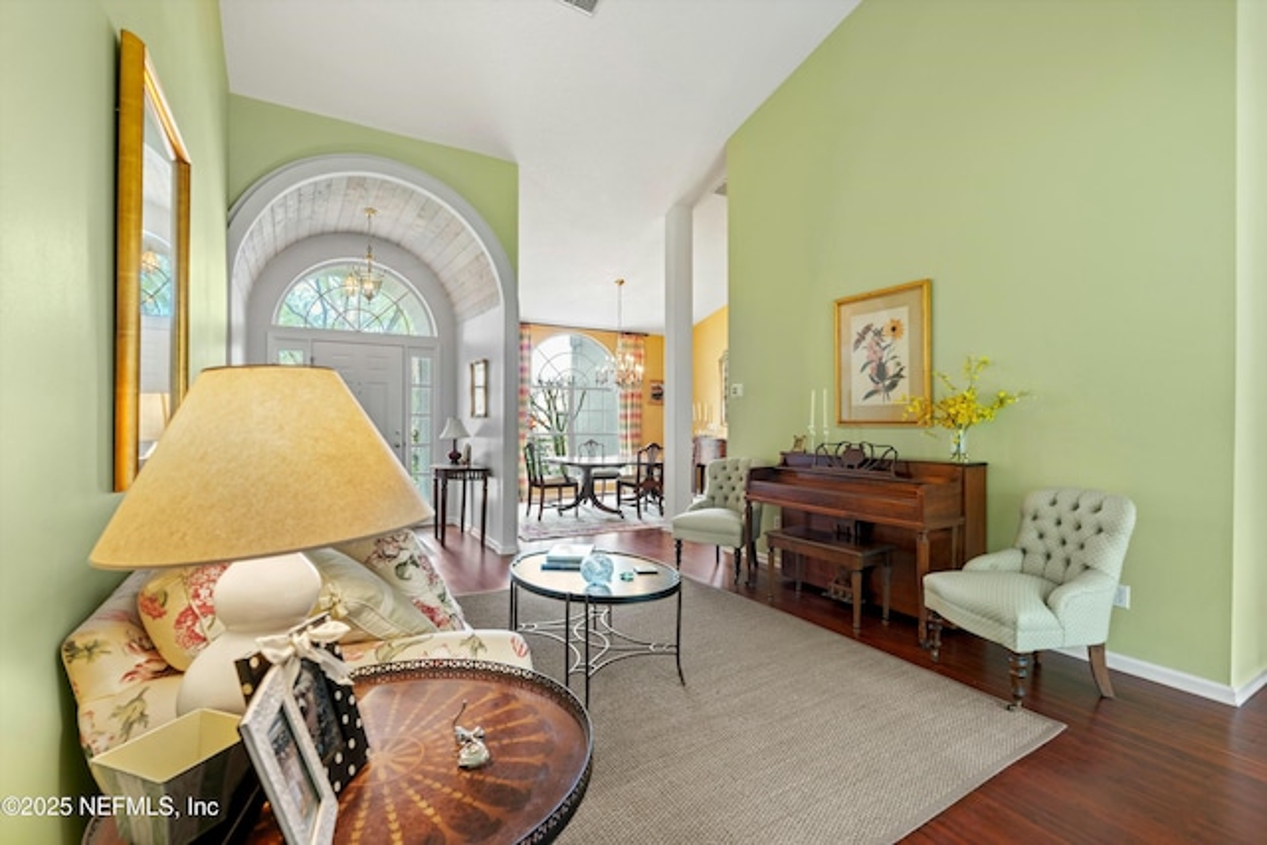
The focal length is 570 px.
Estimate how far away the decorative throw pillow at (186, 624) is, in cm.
132.9
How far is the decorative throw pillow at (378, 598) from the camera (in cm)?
169.3
